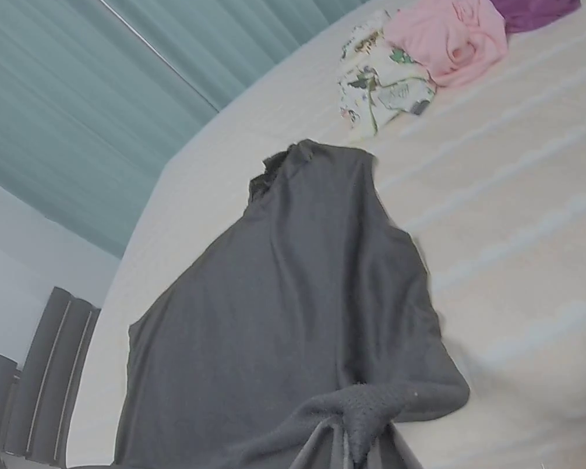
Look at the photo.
**Question:** Assess if the spot at (458,13) is at a larger distance from the camera than the spot at (98,65). Return JSON.
**Answer:** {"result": false}

**Question:** Work out which of the spot at (543,36) and the spot at (440,260) is closer to the camera. Return JSON.
**Answer:** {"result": "spot at (440,260)"}

**Question:** What depth does the camera see the spot at (203,73) at in millimetres? Return JSON.
**Answer:** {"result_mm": 1614}

